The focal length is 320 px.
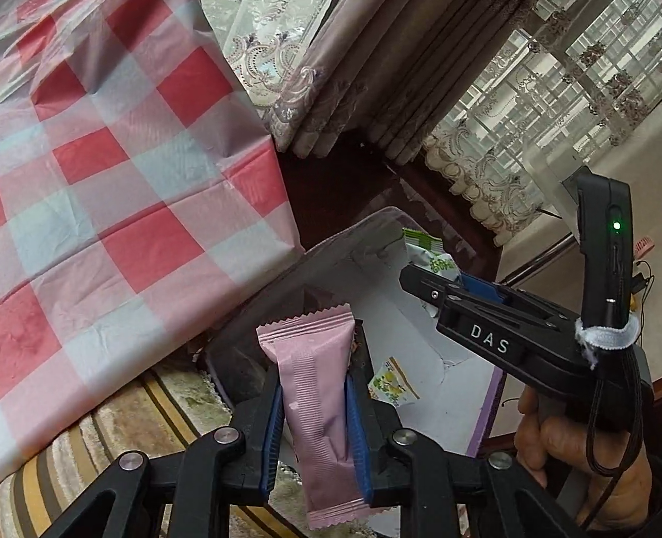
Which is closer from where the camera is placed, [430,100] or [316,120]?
[316,120]

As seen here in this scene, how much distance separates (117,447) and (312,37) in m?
1.203

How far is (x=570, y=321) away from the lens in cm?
14.4

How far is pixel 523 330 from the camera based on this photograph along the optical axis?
12.5cm

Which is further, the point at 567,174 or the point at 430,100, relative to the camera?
the point at 430,100

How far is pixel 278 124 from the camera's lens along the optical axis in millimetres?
1101

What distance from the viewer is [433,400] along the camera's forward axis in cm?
40.7

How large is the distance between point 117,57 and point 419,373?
529mm

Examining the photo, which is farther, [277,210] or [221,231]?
[277,210]

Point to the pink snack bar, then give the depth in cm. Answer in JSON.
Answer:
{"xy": [319, 401], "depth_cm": 10.1}

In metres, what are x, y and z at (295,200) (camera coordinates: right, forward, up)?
(-0.142, 1.274, 0.281)

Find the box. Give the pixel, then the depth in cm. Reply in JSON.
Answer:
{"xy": [484, 422], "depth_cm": 28.7}

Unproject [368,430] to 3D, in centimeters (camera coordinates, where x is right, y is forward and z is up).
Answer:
(1.1, 7.8, -4.3)

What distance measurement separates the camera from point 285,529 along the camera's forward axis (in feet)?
0.332

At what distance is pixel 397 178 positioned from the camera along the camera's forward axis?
1795 mm

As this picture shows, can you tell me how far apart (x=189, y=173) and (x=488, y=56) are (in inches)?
56.42

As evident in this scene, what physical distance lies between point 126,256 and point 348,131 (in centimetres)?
158.5

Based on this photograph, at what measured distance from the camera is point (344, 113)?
3.592ft

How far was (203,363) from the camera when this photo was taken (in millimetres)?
190
